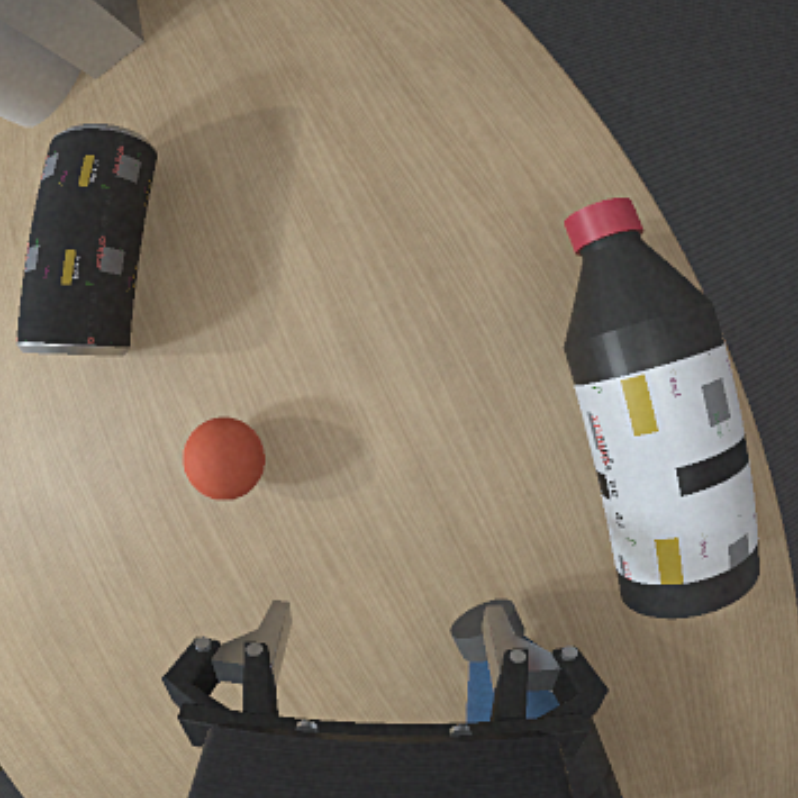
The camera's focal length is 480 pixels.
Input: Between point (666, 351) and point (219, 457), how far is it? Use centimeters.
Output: 18 cm.
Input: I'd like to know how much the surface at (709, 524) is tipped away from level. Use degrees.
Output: 2°.
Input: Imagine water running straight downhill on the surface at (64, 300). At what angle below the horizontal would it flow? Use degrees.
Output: 37°.
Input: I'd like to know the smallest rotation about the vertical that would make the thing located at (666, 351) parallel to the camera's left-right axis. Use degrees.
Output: 73°.
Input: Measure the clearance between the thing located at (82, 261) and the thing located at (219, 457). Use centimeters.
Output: 6 cm.
